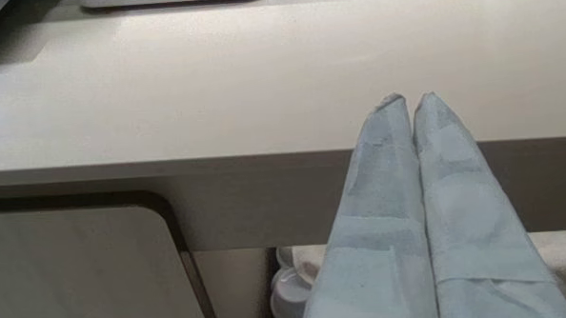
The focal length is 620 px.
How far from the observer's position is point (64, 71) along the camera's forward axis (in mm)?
535

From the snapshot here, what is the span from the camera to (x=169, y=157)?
0.427 meters

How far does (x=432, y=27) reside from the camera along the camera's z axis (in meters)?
0.509

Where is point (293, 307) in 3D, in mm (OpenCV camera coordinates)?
(14, 171, 721)

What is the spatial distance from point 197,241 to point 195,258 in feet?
0.105

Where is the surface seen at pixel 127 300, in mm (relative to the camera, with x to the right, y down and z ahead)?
(-125, 116, 525)

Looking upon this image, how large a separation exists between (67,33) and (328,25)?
0.238 m

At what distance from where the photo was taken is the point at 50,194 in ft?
1.525

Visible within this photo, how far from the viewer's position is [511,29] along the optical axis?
1.606 ft

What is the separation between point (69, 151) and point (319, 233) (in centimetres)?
18.6

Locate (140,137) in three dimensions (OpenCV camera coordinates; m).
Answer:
(-0.098, -0.015, 0.449)

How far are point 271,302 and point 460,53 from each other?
398 millimetres

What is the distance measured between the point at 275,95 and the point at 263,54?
60mm

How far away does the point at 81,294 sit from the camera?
525mm

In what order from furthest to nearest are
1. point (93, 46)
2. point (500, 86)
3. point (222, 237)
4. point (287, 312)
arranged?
point (287, 312), point (93, 46), point (222, 237), point (500, 86)

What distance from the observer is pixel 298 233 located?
471 millimetres

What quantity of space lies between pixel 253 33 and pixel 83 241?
217mm

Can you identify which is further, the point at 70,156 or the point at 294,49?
the point at 294,49

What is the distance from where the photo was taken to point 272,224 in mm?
467

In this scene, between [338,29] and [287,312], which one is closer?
[338,29]

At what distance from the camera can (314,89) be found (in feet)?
1.517

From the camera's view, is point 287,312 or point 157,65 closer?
point 157,65

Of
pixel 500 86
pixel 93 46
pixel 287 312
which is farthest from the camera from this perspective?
pixel 287 312
